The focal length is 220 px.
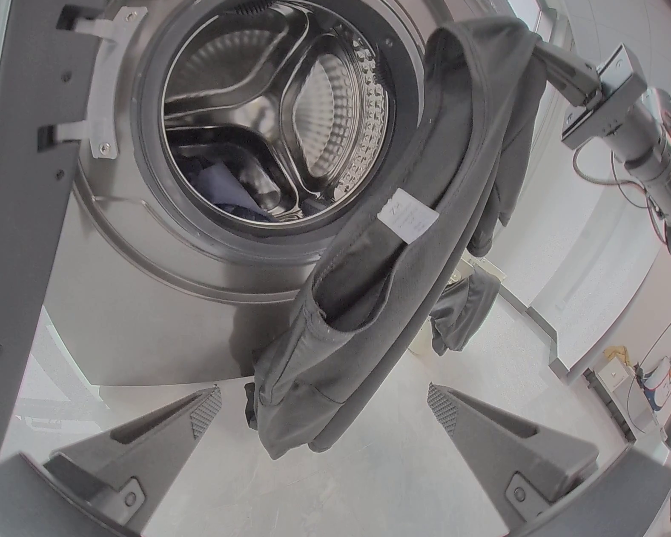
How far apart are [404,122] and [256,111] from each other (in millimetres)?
292

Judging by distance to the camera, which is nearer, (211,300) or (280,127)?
(211,300)

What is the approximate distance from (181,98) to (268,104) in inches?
6.68

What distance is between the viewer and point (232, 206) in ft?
0.981

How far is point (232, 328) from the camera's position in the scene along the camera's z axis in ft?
0.981

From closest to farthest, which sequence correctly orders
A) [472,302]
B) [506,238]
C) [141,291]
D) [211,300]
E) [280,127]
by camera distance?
[141,291], [211,300], [280,127], [472,302], [506,238]

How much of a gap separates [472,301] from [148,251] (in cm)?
64.4

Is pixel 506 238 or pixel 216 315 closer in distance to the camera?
pixel 216 315

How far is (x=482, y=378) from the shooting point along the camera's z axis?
28.19 inches

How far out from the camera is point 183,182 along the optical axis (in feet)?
0.706

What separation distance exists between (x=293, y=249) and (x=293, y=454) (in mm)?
337

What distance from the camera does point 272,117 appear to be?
0.389m

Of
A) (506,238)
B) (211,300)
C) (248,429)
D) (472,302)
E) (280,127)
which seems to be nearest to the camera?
(211,300)

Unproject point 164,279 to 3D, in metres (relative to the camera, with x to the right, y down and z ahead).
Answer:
(-0.191, 0.010, 0.207)

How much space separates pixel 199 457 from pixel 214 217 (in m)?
0.355

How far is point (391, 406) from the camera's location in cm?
46.4

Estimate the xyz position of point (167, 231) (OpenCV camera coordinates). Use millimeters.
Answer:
(-170, -40, 189)

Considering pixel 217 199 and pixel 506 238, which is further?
pixel 506 238

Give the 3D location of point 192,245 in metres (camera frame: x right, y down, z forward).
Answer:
(-0.154, -0.027, 0.211)

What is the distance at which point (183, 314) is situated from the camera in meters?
0.242

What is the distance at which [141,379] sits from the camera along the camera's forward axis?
261 mm

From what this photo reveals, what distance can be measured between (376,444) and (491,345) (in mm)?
991

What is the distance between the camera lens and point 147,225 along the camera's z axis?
17.5cm
